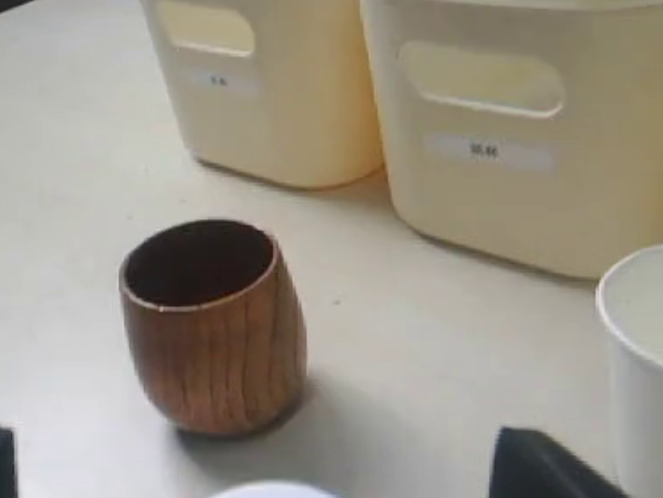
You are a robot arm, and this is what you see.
Operator: Which is the more faraway one, pixel (493, 256) or pixel (341, 183)?
Robot: Pixel (341, 183).
Operator: Which is the more faraway one, pixel (337, 280) or pixel (538, 151)?
Robot: Pixel (337, 280).
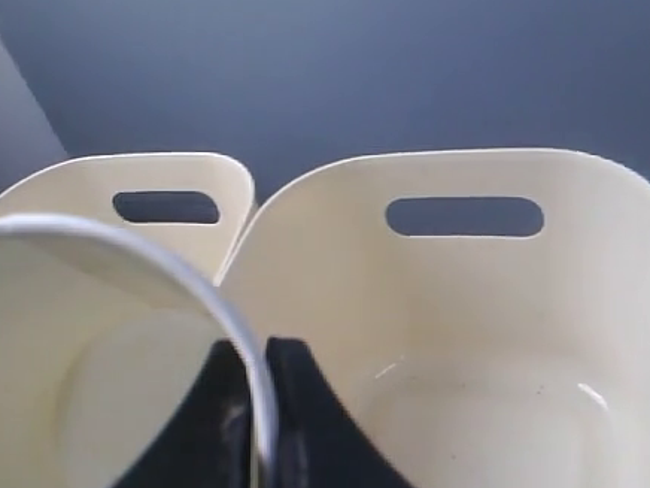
Operator: Which is the more faraway one, pixel (616, 202) or pixel (364, 303)?
Robot: Pixel (364, 303).
Operator: Which is the more faraway one, pixel (556, 206) or pixel (634, 55)?
Robot: Pixel (634, 55).
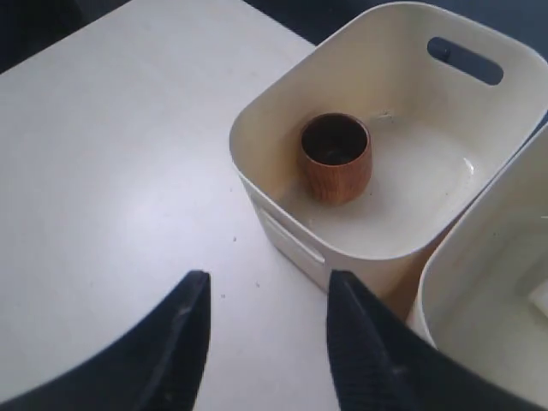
Operator: Which is the more faraway one, pixel (117, 150) or pixel (436, 399)?
Robot: Pixel (117, 150).
Operator: Which is the more faraway one, pixel (452, 45) or pixel (268, 125)?
Robot: Pixel (452, 45).
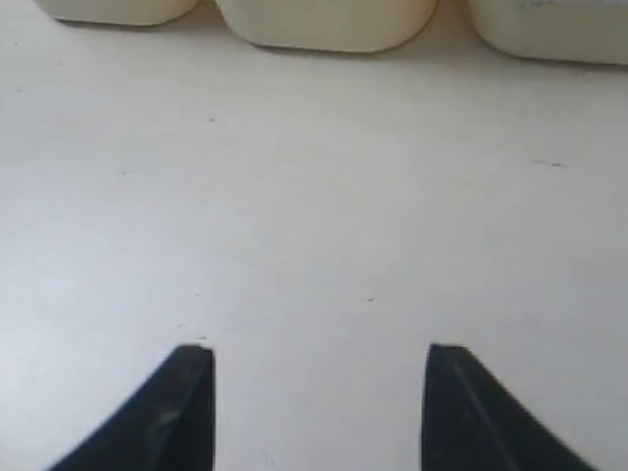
Operator: Which is the more faraway one, pixel (185, 406) or pixel (263, 447)?
Robot: Pixel (263, 447).
Operator: Which is the more faraway one, pixel (569, 299) or pixel (252, 9)?
Robot: Pixel (252, 9).
